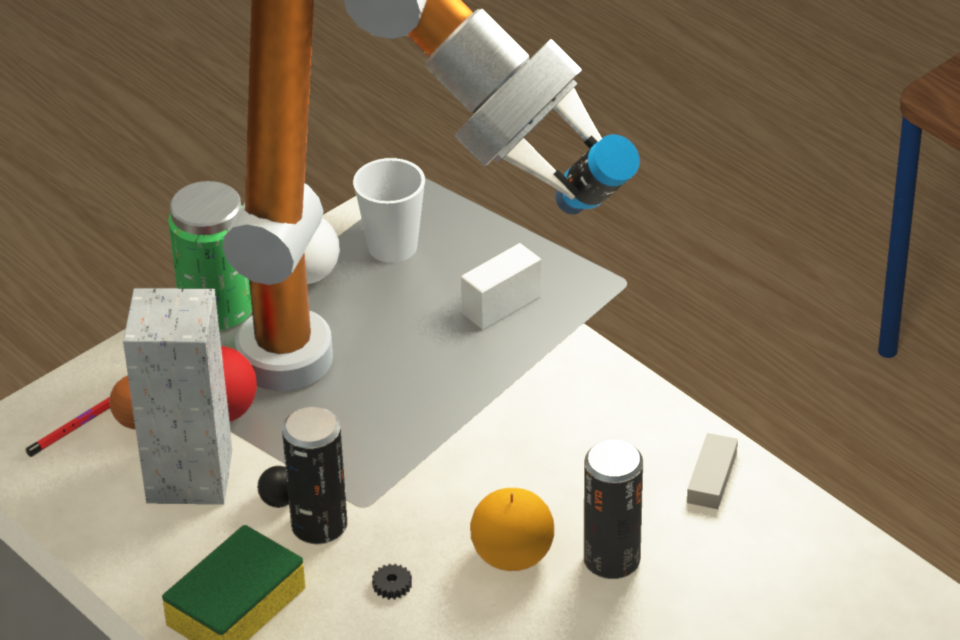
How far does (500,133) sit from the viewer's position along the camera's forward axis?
239.9 cm

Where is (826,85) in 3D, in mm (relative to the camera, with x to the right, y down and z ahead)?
(563, -381, 4435)

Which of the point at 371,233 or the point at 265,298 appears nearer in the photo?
the point at 265,298

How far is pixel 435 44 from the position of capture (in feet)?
7.942

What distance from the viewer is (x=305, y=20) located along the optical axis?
2423 mm

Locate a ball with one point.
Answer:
(273, 487)

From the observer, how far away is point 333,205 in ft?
13.877

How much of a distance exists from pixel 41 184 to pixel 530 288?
1.685 m

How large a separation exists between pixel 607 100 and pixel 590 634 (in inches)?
81.29

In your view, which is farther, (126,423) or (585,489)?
(126,423)

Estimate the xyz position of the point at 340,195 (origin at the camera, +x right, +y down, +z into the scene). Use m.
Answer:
(-0.217, -0.194, 4.248)

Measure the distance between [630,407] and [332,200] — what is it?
5.352ft

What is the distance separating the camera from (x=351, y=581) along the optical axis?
251.0 cm

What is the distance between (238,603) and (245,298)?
423 millimetres

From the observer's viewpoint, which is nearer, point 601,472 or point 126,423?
point 601,472

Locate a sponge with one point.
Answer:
(234, 588)

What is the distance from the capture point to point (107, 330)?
4023 millimetres

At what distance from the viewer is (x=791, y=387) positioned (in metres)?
3.903

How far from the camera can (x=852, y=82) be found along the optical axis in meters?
4.439
